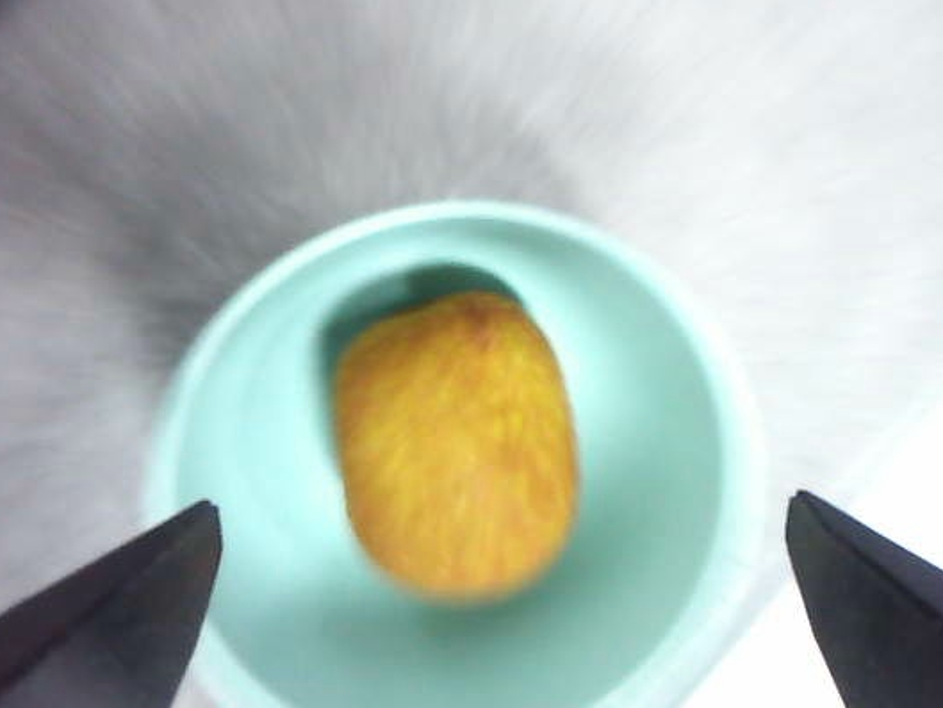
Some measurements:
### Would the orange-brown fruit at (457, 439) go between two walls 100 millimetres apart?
yes

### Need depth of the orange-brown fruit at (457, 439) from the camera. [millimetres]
~168 millimetres

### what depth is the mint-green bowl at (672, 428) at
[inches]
~7.2 inches

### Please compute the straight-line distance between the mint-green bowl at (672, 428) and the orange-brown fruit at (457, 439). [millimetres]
~50 millimetres

